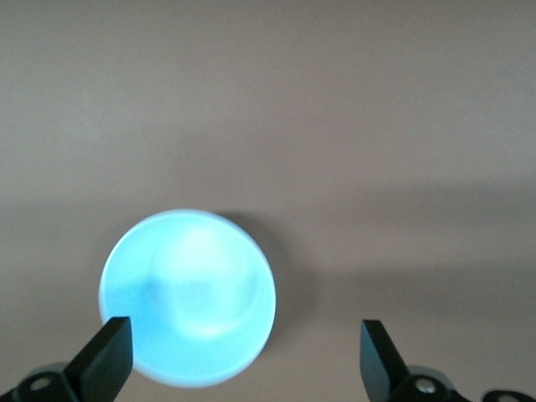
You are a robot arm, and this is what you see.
Query: distance from fingertips to the light blue bowl located at (190, 279) in centimeters?
Result: 14.8
